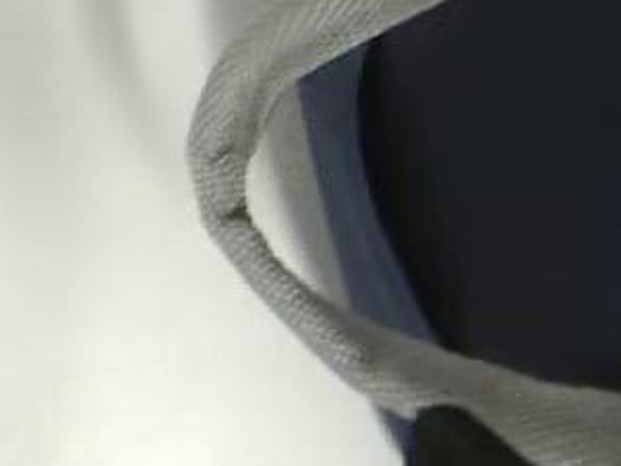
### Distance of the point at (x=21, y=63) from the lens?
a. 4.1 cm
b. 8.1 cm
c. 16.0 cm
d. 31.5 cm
d

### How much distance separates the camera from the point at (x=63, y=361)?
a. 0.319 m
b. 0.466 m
a

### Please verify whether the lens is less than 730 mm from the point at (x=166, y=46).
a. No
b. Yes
b

